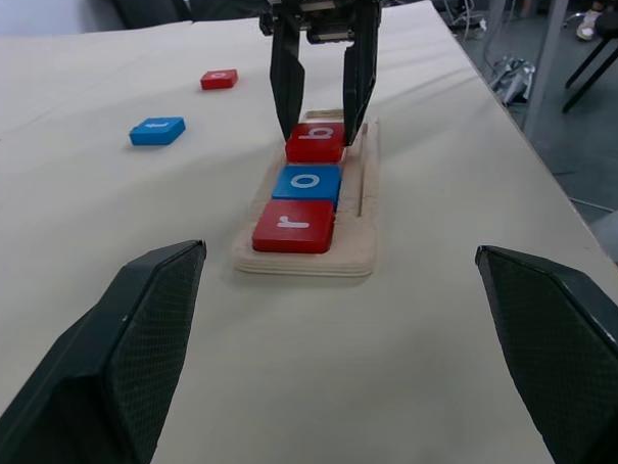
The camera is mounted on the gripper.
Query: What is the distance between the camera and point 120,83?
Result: About 420 mm.
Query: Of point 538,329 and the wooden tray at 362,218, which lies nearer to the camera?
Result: Point 538,329.
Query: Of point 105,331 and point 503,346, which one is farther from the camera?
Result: Point 503,346.
